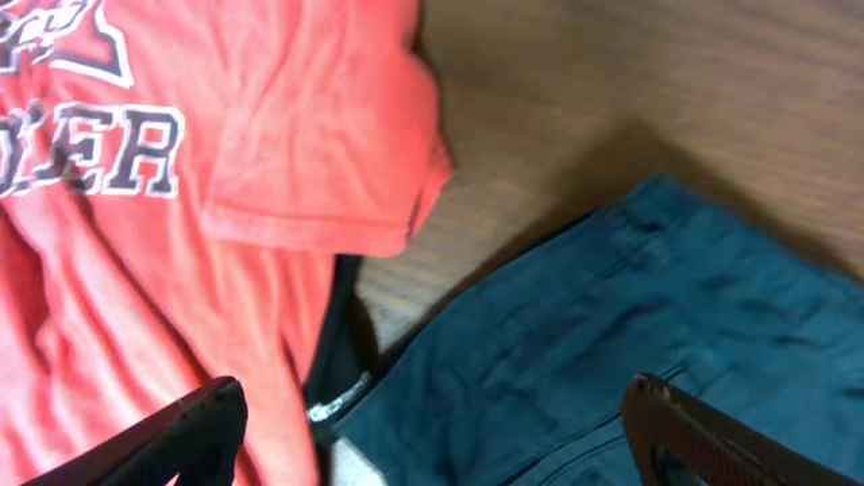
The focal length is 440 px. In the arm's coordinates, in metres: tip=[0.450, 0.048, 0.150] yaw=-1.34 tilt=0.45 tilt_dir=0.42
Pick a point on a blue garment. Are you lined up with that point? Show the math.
Blue garment: pixel (662, 292)
Spot straight below the gripper: (458, 301)
Gap right in the image ≈ 0.099 m
Gap up in the image ≈ 0.009 m
Image right, in the arm's axes = (cos(yaw), sin(yaw)) = (cos(-1.34), sin(-1.34)) = (0.229, -0.973)
Image up, in the arm's axes = (-sin(yaw), cos(yaw)) = (0.973, 0.229)
Move = gap right × image right + gap up × image up = 0.099 × (0.229, -0.973) + 0.009 × (0.973, 0.229) = (0.031, -0.094) m
Target = tip + move = (0.450, 0.048) + (0.031, -0.094) = (0.481, -0.046) m
Distance to move = √(0.031² + (-0.094)²) = 0.099 m
Lined up (within 0.02 m)? 0.099 ≥ 0.02, so no
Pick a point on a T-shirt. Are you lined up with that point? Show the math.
T-shirt: pixel (223, 150)
Spot straight below the gripper: (458, 301)
Gap right in the image ≈ -0.130 m
Gap up in the image ≈ 0.082 m
Image right, in the arm's axes = (cos(yaw), sin(yaw)) = (cos(-1.34), sin(-1.34)) = (0.229, -0.973)
Image up, in the arm's axes = (-sin(yaw), cos(yaw)) = (0.973, 0.229)
Move = gap right × image right + gap up × image up = -0.130 × (0.229, -0.973) + 0.082 × (0.973, 0.229) = (0.050, 0.145) m
Target = tip + move = (0.450, 0.048) + (0.050, 0.145) = (0.500, 0.193) m
Distance to move = √(0.050² + 0.145²) = 0.153 m
Lined up (within 0.02 m)? 0.153 ≥ 0.02, so no
